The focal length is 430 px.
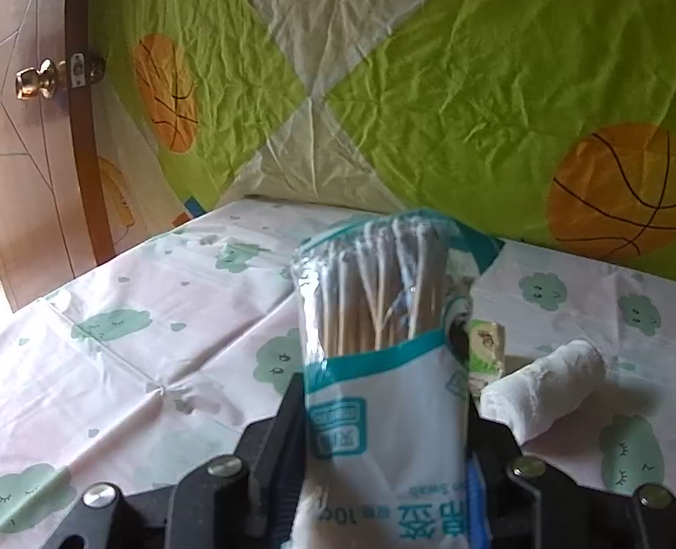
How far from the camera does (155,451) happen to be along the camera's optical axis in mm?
198

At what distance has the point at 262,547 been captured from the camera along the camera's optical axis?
0.219 ft

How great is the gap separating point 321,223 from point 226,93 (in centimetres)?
19.9

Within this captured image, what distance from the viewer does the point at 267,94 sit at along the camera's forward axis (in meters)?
0.445

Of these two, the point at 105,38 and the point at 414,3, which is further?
the point at 105,38

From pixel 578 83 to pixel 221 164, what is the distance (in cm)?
42.3

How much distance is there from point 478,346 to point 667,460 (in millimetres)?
135

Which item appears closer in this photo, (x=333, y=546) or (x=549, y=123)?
(x=333, y=546)

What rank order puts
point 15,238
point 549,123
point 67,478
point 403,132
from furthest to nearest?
point 15,238
point 403,132
point 549,123
point 67,478

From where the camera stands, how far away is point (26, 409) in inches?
8.37

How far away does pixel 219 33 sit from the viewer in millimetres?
434

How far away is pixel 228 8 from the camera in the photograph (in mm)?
413

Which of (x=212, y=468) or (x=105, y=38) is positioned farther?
(x=105, y=38)

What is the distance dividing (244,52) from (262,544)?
48.2 centimetres

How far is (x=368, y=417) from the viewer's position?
0.307ft

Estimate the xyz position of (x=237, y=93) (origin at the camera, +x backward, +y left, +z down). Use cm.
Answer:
(-46.0, 12.1, -21.1)

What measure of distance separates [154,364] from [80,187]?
19.56 inches

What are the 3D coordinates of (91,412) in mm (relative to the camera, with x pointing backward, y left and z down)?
(-217, 151, 82)

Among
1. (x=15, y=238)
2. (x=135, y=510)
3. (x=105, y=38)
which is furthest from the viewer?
(x=15, y=238)

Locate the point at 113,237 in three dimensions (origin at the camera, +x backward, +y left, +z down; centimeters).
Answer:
(-73.6, 43.1, -7.1)

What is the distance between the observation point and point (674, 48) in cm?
23.0

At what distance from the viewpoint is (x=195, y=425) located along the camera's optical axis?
21.6 cm

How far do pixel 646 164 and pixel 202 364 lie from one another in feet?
1.263
